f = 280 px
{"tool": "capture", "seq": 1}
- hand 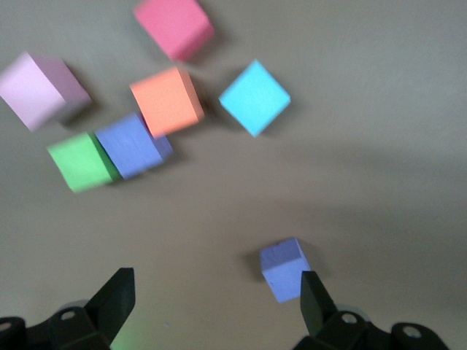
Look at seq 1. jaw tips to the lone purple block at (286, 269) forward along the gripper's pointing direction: 221 millimetres
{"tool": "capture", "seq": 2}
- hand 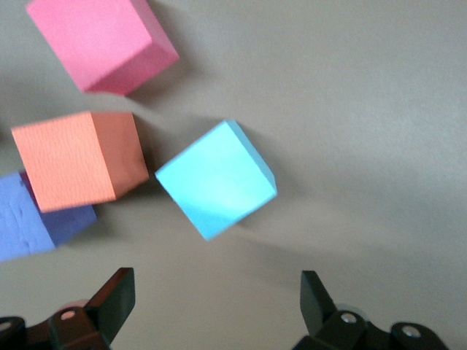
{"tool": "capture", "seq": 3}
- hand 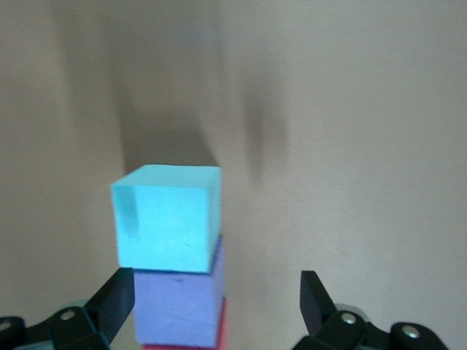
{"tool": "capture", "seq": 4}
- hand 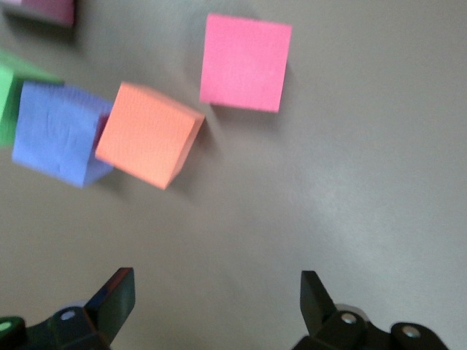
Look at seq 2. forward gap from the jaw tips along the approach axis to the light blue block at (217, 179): 29 millimetres
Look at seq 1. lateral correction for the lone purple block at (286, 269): Right
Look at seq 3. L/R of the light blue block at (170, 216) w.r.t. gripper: Left
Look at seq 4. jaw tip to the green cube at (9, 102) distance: 205 millimetres
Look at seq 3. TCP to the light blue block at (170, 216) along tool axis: 12 millimetres
